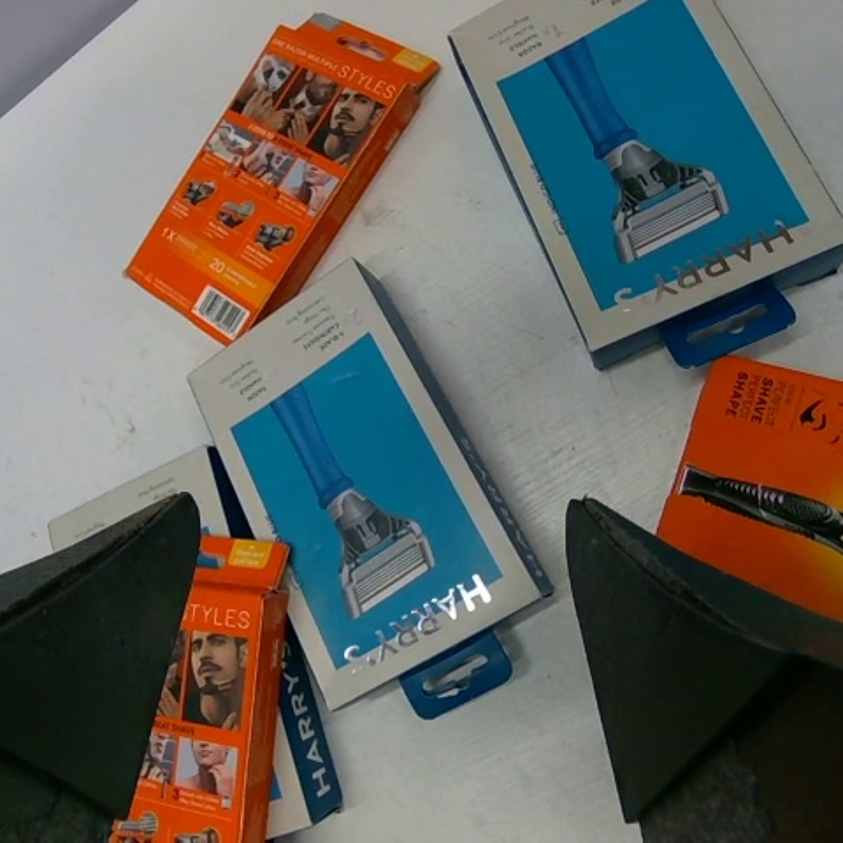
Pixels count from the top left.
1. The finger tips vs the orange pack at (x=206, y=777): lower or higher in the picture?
Higher.
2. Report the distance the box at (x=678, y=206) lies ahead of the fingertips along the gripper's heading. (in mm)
Approx. 184 mm.
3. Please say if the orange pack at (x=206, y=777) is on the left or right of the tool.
Left.
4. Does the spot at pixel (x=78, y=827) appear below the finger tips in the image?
Yes.
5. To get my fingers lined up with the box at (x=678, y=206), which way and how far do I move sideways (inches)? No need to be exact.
Right: 5 in.
